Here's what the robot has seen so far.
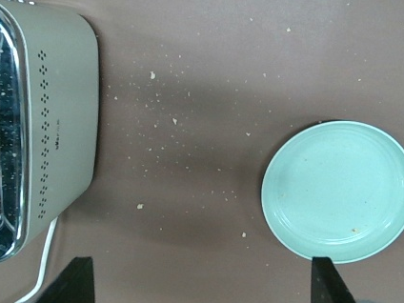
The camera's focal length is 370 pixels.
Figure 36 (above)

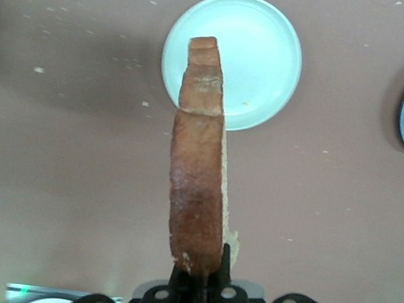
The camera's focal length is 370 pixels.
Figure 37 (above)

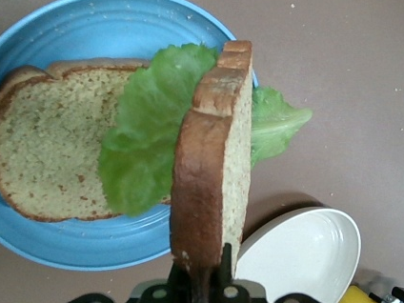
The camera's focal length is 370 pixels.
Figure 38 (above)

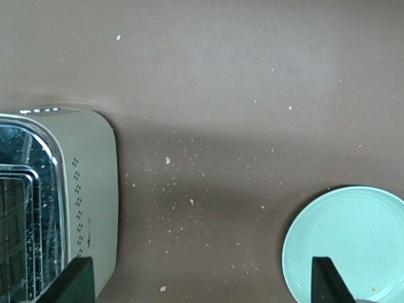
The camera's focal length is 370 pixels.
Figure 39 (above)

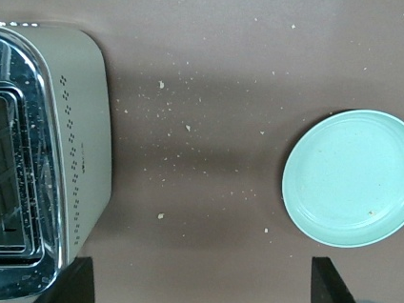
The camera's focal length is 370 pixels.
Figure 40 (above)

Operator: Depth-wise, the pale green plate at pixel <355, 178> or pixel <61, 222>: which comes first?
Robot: It looks like pixel <61, 222> is nearer.
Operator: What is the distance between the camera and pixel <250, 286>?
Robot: I'd say 56.9 centimetres.
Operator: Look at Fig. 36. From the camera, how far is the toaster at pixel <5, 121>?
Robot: About 31.9 centimetres from the camera.
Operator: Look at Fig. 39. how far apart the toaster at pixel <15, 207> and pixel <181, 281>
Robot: Around 25.1 centimetres.
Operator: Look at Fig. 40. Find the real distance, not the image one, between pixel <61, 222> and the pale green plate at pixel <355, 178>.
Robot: About 37.6 centimetres, straight-line.
